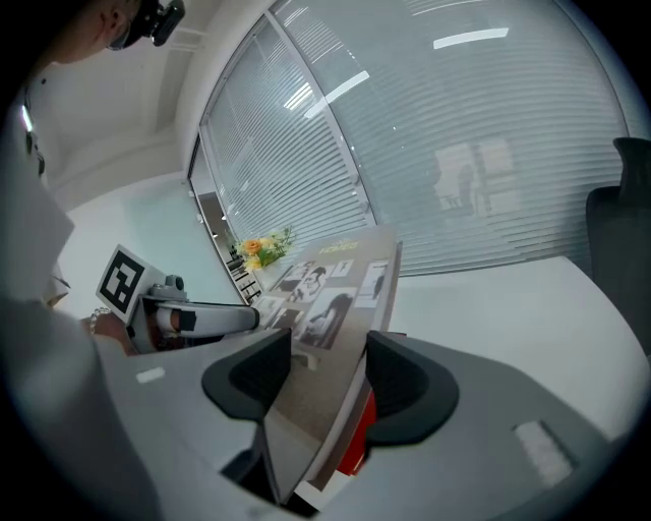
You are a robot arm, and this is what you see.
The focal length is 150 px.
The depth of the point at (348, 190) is 52.4 centimeters.
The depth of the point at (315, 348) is 9.7 centimeters.
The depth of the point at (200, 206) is 165.9 centimeters.
